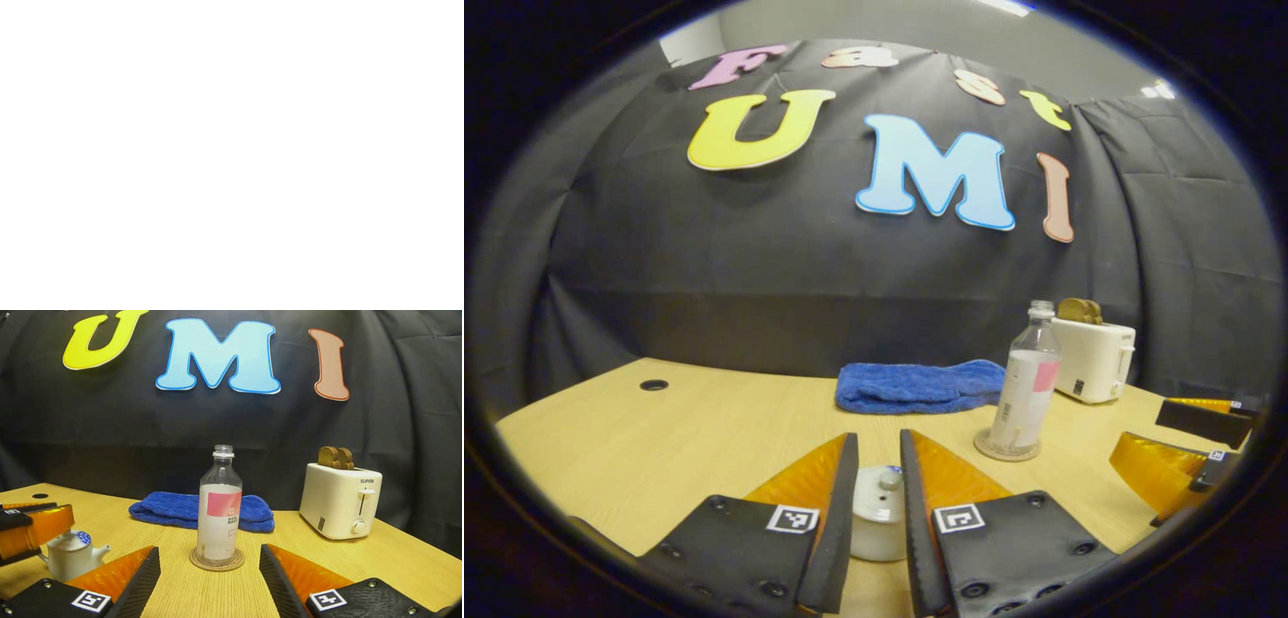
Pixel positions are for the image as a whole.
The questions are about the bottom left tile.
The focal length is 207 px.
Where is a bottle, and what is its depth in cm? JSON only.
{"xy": [219, 514], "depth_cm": 24.8}
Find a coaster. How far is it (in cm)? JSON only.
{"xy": [217, 567], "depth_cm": 26.1}
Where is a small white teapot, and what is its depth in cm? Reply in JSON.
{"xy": [72, 554], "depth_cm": 16.4}
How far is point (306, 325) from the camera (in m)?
0.511
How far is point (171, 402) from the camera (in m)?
0.529
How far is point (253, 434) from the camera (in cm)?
54.0
